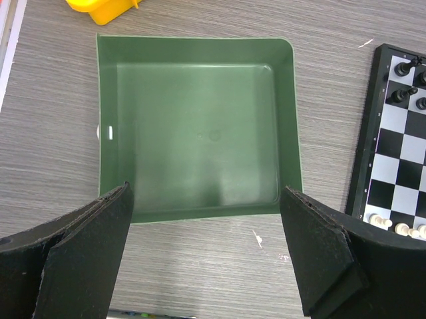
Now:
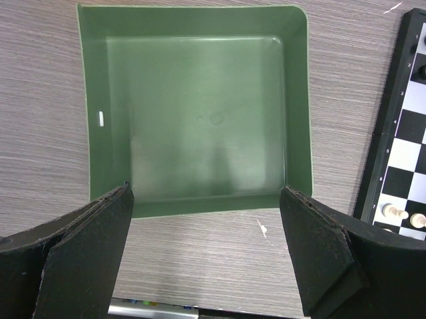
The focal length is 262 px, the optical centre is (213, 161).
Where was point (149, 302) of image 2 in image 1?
[147, 313]
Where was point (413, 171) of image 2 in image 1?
[394, 184]
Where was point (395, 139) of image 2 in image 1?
[376, 155]
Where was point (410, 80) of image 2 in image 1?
[385, 103]
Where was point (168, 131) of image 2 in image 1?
[170, 147]
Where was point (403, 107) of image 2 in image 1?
[381, 127]
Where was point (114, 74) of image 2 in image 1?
[122, 94]
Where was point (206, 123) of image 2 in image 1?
[204, 139]
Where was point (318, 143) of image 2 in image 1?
[307, 159]
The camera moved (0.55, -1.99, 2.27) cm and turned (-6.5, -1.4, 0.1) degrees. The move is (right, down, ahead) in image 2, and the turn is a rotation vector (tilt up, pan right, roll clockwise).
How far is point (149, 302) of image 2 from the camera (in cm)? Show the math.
In image 1: (147, 313)
Lens distortion: small
Without the rotation = (147, 313) rotated by (6.5, 1.4, -0.1) degrees = (157, 275)
Parallax in y = 275 - 302 = -27 px
Pixels from centre = 275 - 161 = 114 px
Depth = (focal length * move down - pixels from centre * move ahead) / parallax = (262 * (-1.99) - 114 * 2.27) / (-27) = (-521.38 - 258.78) / (-27) = -780.16 / (-27) = 28.9 cm
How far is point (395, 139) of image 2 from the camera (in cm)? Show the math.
In image 1: (376, 155)
Lens distortion: small
Without the rotation = (376, 155) rotated by (6.5, 1.4, -0.1) degrees = (387, 124)
Parallax in y = 124 - 139 = -15 px
Pixels from centre = 124 - 161 = -37 px
Depth = (focal length * move down - pixels from centre * move ahead) / parallax = (262 * (-1.99) - (-37) * 2.27) / (-15) = (-521.38 - (-83.99)) / (-15) = -437.39 / (-15) = 29.2 cm
